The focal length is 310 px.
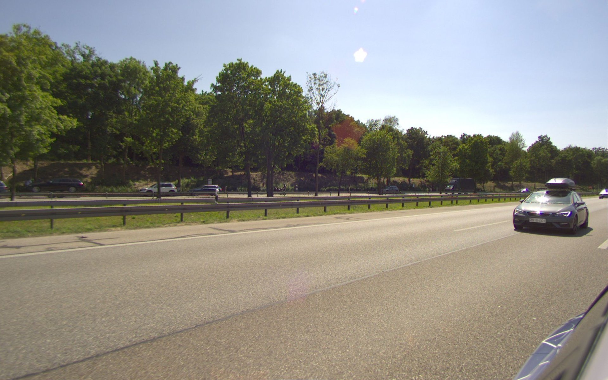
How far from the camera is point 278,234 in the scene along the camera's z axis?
9.57 m

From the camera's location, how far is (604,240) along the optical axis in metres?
8.96

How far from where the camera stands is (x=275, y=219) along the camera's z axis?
13.8 meters

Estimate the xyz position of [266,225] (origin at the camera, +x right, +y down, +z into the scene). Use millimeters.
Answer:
(-1234, 1397, 11643)

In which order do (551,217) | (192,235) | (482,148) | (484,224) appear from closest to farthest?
(192,235) < (551,217) < (484,224) < (482,148)

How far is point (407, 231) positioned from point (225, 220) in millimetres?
6983

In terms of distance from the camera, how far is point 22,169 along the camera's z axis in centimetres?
4271

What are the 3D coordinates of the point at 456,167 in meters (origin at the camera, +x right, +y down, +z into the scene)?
(24.16, -2.76, 48.38)

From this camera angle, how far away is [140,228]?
10.6 meters

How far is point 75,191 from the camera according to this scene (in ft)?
107

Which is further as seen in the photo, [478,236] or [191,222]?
[191,222]

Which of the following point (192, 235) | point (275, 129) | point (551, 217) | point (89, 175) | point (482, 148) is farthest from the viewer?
point (482, 148)

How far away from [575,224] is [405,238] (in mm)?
6223

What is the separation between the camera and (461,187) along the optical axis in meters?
75.2

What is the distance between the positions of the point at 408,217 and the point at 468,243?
6965mm

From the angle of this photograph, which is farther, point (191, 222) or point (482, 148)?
point (482, 148)

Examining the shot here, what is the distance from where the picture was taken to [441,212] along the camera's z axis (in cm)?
1847

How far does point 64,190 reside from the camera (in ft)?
105

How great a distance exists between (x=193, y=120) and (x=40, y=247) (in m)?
38.4

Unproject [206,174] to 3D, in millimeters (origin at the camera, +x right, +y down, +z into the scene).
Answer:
(-18609, -2308, 62624)

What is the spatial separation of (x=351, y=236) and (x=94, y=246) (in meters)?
6.64

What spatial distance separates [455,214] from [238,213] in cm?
1179

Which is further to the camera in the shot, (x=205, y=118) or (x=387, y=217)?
(x=205, y=118)
